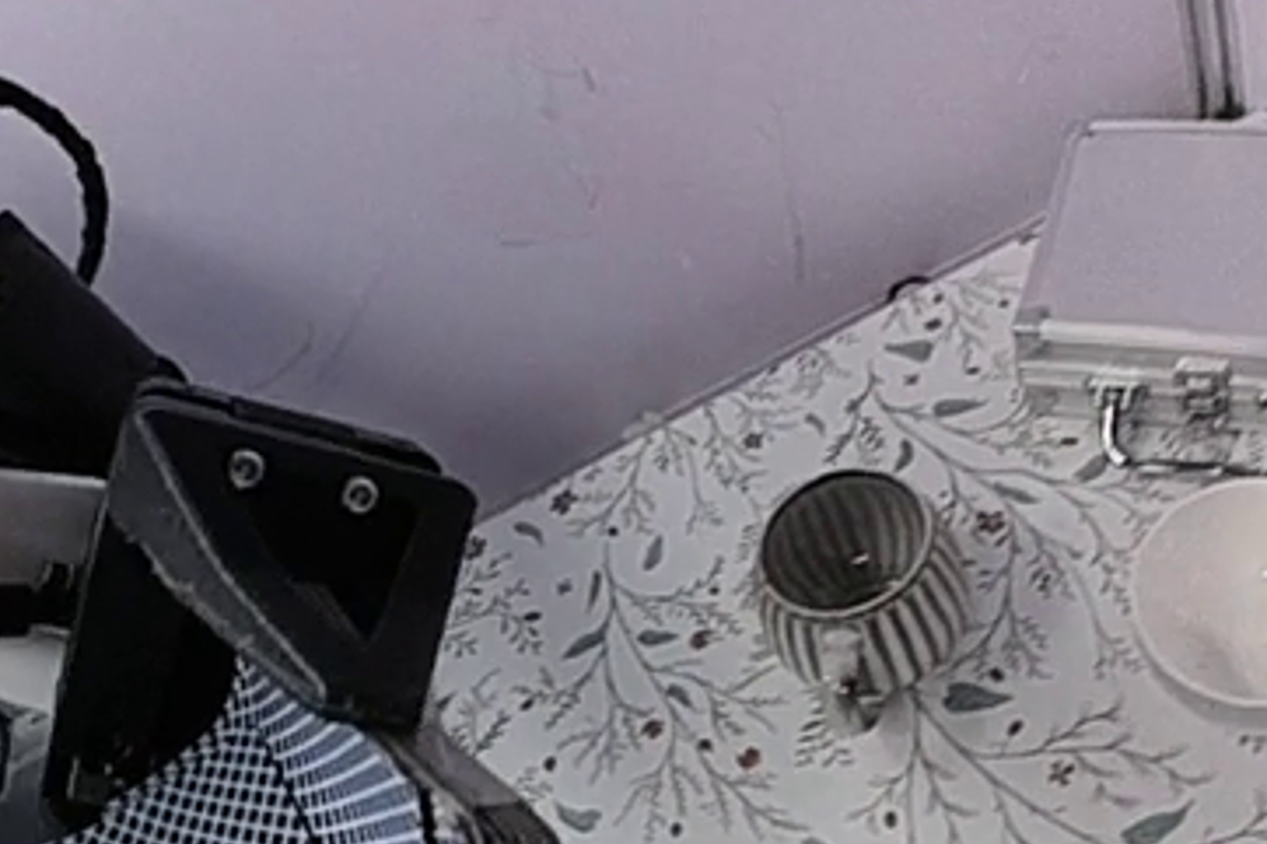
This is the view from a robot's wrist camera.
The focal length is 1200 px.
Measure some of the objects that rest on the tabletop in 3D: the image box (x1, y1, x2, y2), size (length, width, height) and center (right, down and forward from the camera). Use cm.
striped mug: [756, 469, 970, 732]; [11.1, 9.4, 7.8]; [11.1, 8.9, 54.3] cm

